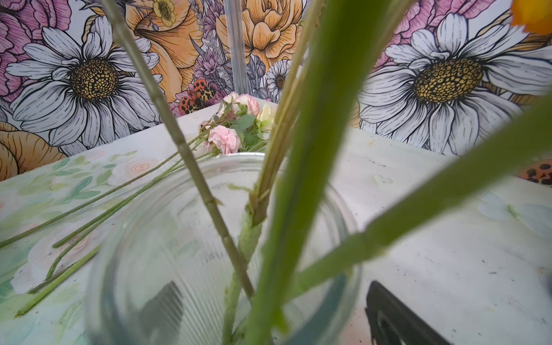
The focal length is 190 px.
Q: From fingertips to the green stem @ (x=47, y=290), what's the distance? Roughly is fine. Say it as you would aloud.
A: thirty-two centimetres
